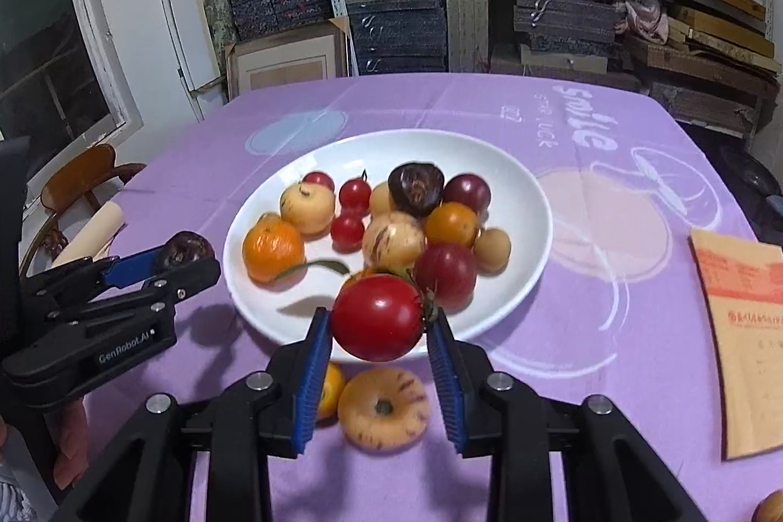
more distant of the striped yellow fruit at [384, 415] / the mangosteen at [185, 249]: mangosteen
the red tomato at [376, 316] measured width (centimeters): 3.1
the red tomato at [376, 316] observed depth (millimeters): 107
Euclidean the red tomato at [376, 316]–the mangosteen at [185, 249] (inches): 5.8
